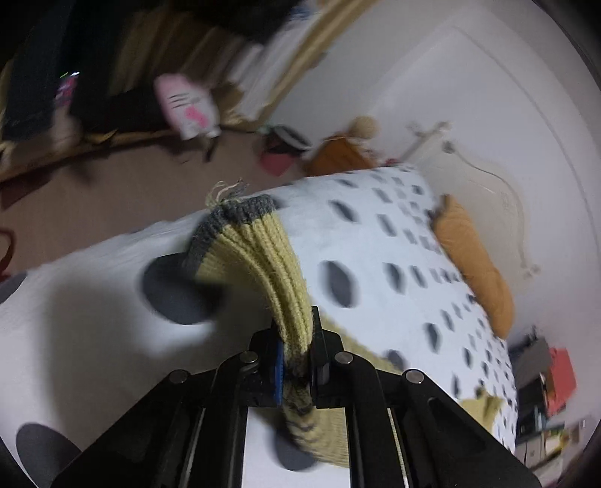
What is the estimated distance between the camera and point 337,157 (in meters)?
1.430

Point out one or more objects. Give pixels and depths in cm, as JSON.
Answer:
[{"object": "pink cat slipper", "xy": [188, 104], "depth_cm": 71.3}]

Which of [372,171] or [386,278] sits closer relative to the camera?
[386,278]

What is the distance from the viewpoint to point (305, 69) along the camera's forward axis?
3.892ft

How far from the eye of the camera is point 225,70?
82.5cm

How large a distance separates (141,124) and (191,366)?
0.989 metres

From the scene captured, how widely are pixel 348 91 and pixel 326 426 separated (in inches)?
69.54

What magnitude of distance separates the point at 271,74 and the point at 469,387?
1.291 m

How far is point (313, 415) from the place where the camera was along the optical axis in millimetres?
131

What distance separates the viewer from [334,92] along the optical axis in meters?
1.357

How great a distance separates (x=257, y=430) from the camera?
0.414ft

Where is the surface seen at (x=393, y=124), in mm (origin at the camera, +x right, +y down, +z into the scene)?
(717, -951, 1425)

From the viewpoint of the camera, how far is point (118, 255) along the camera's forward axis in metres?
0.139

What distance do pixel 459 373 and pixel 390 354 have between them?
1.036 feet

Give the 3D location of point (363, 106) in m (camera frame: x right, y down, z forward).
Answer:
(0.469, -1.041, 1.369)

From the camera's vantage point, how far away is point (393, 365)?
261mm

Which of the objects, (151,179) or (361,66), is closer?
(151,179)

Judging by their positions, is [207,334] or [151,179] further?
[151,179]
